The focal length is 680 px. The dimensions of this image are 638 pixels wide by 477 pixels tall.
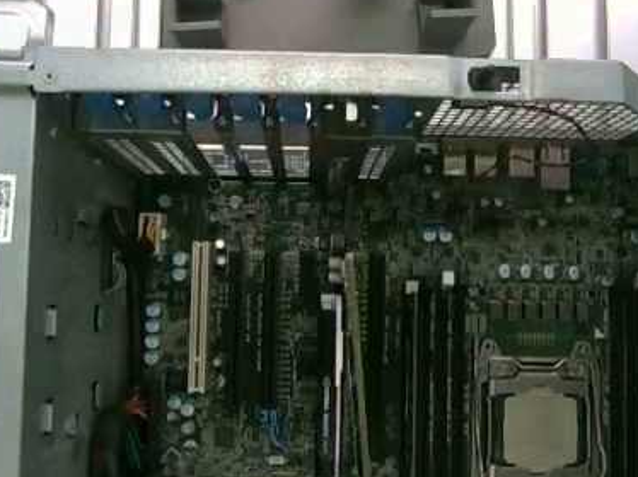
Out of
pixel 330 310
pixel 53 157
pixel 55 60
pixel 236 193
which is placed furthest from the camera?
pixel 236 193

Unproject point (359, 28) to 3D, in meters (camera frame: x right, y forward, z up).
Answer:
(0.025, 0.427, 0.132)

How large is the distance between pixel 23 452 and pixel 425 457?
22.7 centimetres

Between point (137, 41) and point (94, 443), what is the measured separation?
9.73 inches

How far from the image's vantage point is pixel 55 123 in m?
0.274

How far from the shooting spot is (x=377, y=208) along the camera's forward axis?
1.327 ft

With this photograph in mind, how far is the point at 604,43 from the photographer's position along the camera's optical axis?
43.4cm

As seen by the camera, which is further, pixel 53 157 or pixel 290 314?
pixel 290 314

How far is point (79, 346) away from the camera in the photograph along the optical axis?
1.023 feet

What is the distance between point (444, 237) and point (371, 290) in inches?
2.07

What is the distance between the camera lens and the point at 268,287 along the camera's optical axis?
0.390 meters

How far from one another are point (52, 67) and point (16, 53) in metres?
0.016

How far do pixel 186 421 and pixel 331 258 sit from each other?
0.416 feet

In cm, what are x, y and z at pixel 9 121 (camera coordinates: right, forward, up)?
(-11.6, 25.6, 4.4)

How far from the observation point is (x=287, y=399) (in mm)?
389

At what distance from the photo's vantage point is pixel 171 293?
39.4 cm

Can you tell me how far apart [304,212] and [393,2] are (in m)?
0.146

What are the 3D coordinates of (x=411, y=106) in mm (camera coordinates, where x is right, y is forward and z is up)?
(39, 287, 56)

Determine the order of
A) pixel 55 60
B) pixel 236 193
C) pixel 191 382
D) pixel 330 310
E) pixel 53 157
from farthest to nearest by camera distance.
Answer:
pixel 236 193
pixel 191 382
pixel 330 310
pixel 53 157
pixel 55 60

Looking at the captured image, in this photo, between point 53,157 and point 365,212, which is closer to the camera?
point 53,157

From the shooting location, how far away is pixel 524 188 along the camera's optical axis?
1.332 ft

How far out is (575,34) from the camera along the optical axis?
1.426 ft
